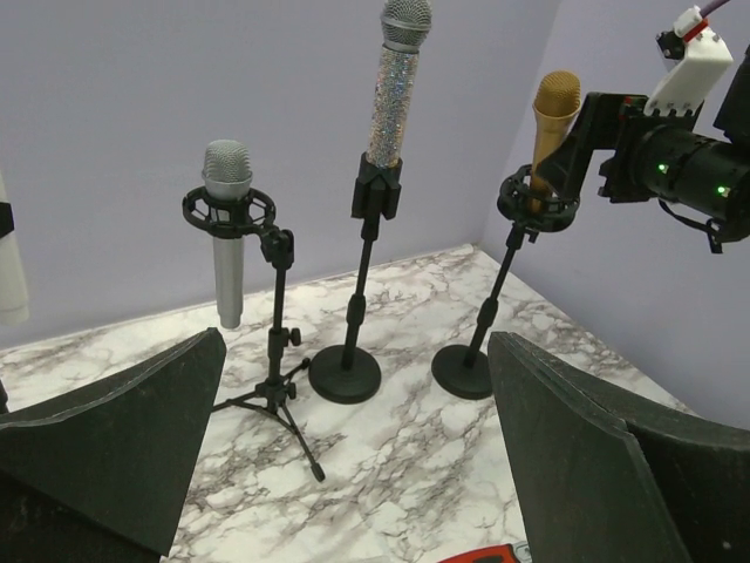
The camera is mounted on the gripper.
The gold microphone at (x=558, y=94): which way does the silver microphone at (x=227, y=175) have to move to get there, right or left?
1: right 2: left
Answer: 1: right
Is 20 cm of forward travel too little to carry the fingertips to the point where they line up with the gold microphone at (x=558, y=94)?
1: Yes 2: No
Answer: 1: Yes
